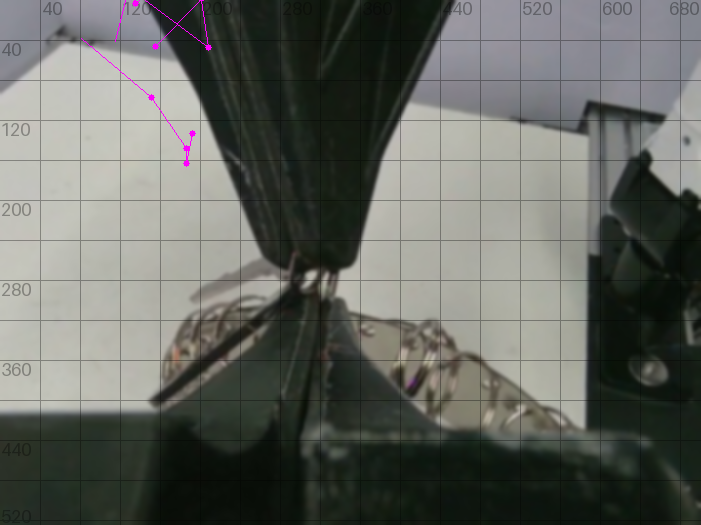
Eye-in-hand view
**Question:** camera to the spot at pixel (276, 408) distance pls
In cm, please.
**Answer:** 8 centimetres

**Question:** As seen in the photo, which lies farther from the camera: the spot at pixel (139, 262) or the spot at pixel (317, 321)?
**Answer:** the spot at pixel (139, 262)

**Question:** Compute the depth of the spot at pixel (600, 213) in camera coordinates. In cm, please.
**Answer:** 62 centimetres

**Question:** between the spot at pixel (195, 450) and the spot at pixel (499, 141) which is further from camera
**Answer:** the spot at pixel (499, 141)

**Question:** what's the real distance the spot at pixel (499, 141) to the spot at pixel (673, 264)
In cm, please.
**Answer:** 29 centimetres

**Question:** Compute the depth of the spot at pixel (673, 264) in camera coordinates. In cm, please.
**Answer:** 46 centimetres

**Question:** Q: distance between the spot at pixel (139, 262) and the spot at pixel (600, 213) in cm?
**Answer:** 45 centimetres

